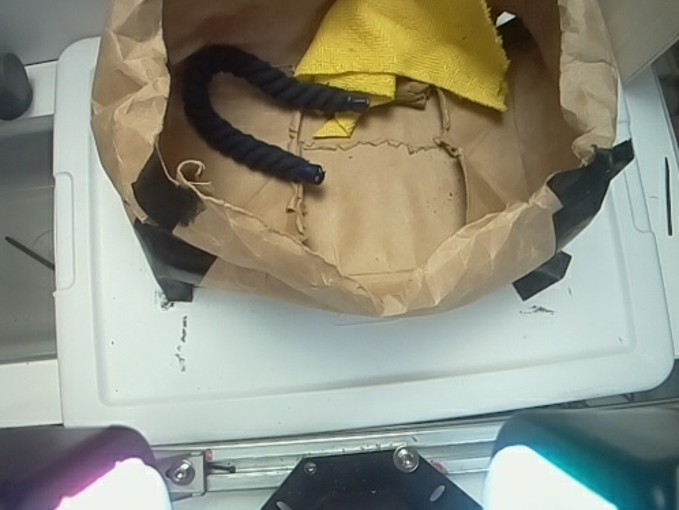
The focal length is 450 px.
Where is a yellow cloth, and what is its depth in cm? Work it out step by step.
Position in the image: (411, 19)
Endpoints: (318, 30), (498, 36)
Size in pixels = √((498 − 318)² + (36 − 30)²) = 180 px
Physical size ≈ 11.2 cm
Distance from the camera = focal length × physical size ÷ size in pixels = 450 × 11.2 ÷ 180 = 28.0 cm
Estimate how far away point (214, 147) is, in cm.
30.2
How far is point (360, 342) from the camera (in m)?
0.295
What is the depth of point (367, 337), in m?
0.295
